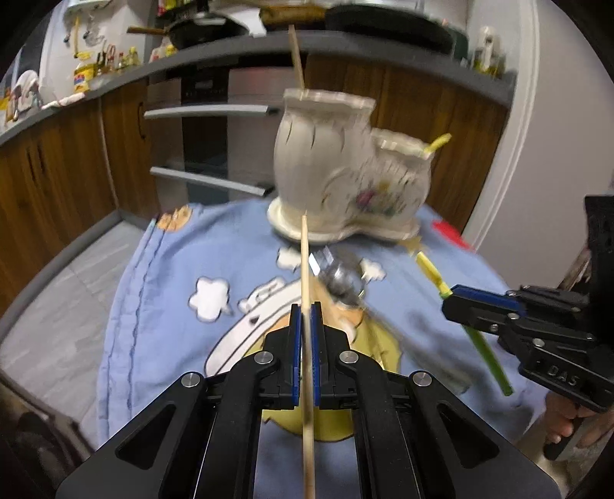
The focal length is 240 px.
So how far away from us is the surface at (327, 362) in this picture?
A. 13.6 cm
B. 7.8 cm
B. 7.8 cm
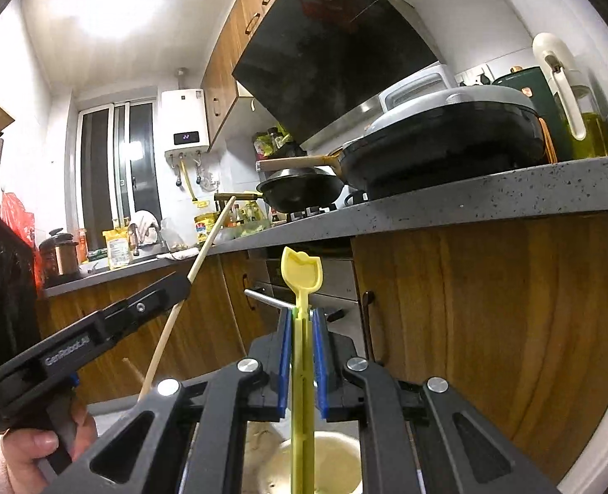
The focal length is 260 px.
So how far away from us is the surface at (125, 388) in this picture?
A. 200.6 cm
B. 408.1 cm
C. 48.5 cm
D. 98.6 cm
D. 98.6 cm
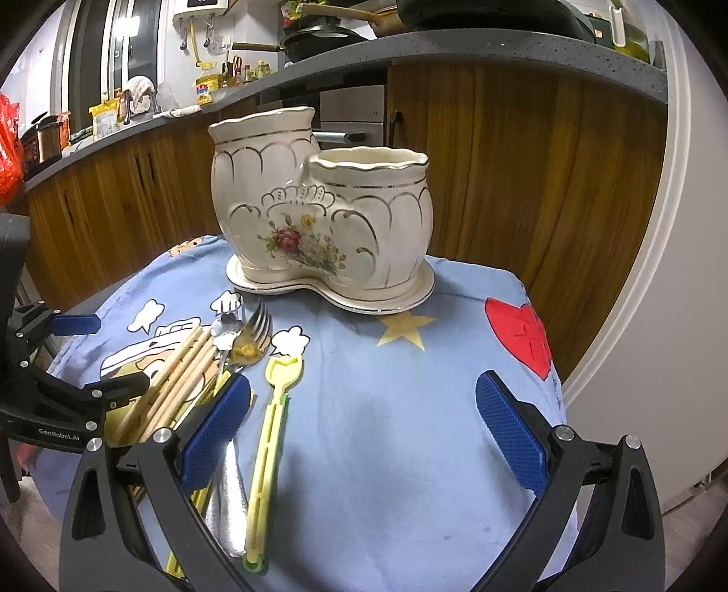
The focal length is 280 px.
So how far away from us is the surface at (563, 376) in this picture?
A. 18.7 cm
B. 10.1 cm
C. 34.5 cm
C. 34.5 cm
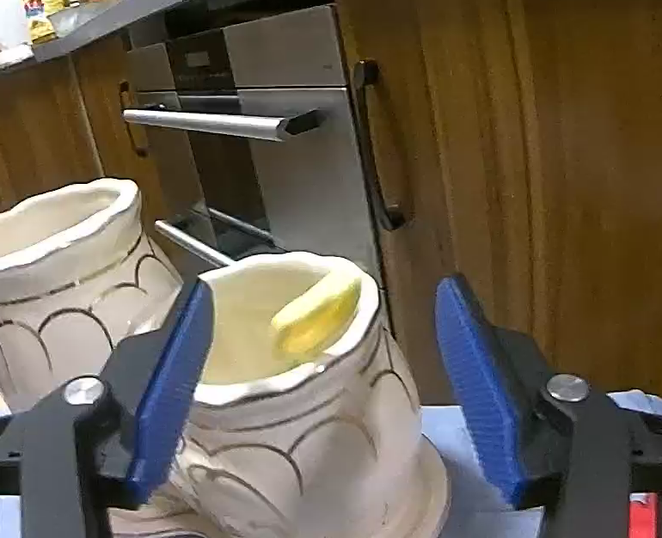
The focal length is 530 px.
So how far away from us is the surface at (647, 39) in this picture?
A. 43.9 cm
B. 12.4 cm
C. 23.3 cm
C. 23.3 cm
